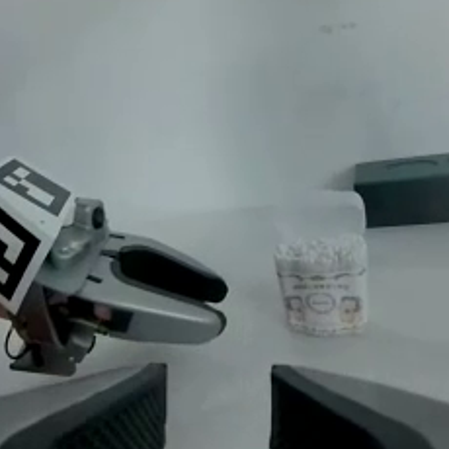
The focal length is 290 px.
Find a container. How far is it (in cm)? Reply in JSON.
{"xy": [325, 285], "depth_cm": 20.7}
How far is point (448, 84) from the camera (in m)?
0.38
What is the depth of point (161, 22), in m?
0.58
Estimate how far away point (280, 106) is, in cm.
53.2
